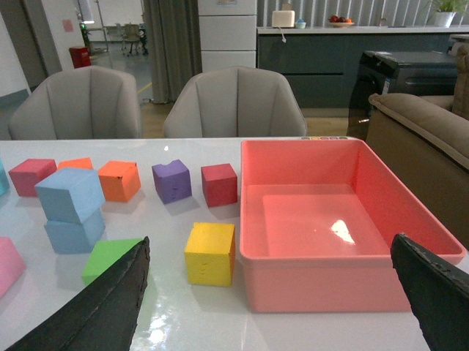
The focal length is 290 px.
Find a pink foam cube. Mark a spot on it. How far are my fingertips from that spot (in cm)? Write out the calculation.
Where the fingertips would meet: pixel (257, 244), depth ≈ 10.0 cm
Pink foam cube: pixel (30, 172), depth ≈ 58.3 cm
Ahead = object depth − fingertip depth = 58.3 − 10.0 = 48.3 cm
Right of the fingertips ≈ -42.1 cm
Down from the fingertips ≈ -3.6 cm
Total distance = √(ahead² + right² + down²) = √(48.3² + (-42.1)² + (-3.6)²) = 64.2 cm
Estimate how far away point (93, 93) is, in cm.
104.2
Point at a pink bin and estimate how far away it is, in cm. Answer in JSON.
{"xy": [325, 208], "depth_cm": 55.9}
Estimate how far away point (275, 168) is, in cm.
61.6
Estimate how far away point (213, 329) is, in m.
0.353
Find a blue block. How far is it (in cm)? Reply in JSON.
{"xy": [70, 195], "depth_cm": 41.0}
